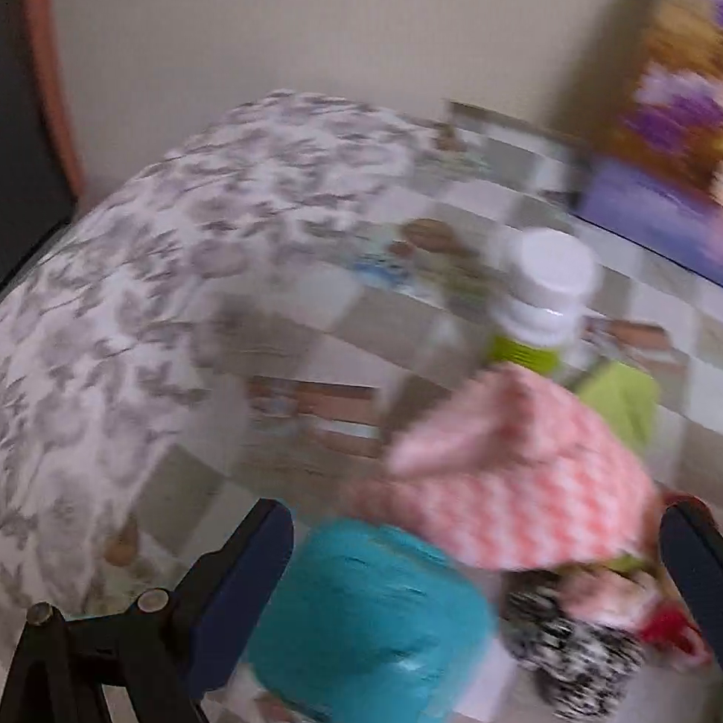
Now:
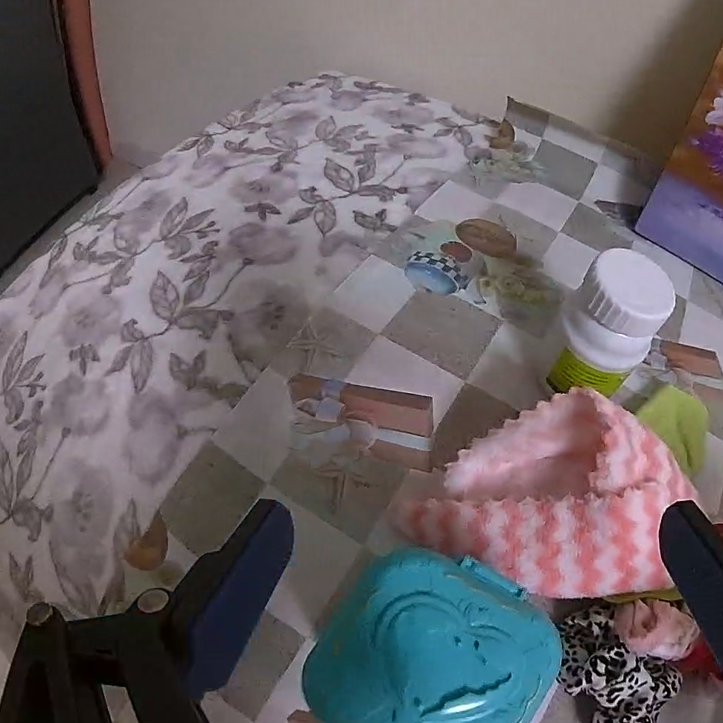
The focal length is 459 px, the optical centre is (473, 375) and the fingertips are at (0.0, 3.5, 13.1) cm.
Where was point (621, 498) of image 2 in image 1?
[548, 466]
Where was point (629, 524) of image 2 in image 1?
[559, 492]
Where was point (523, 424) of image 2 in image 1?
[457, 404]
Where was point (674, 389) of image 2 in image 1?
[621, 364]
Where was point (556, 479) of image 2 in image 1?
[489, 454]
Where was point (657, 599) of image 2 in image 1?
[603, 568]
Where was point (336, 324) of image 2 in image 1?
[286, 327]
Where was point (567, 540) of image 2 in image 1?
[500, 511]
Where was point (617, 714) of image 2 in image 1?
[574, 688]
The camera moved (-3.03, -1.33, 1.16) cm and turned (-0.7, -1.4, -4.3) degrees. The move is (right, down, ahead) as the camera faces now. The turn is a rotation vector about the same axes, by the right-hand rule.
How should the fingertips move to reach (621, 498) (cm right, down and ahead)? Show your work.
Match in image 1: (548, 466)
Lens distortion: too large to triangulate
Depth by eye ≈ 19.4 cm
Right of the camera ≈ 6.7 cm
Down from the camera ≈ 5.5 cm
From the fingertips = (right, down, depth) - fingertips = (6.7, 5.5, 19.4) - (0.0, 3.5, 13.1) = (6.7, 2.0, 6.3) cm
Between the fingers? no
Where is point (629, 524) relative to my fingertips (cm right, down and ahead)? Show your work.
Match in image 1: (559, 492)
Lens distortion: too large to triangulate
Depth by eye ≈ 19.3 cm
Right of the camera ≈ 7.1 cm
Down from the camera ≈ 6.8 cm
From the fingertips = (right, down, depth) - fingertips = (7.1, 6.8, 19.3) - (0.0, 3.5, 13.1) = (7.1, 3.3, 6.2) cm
Between the fingers? no
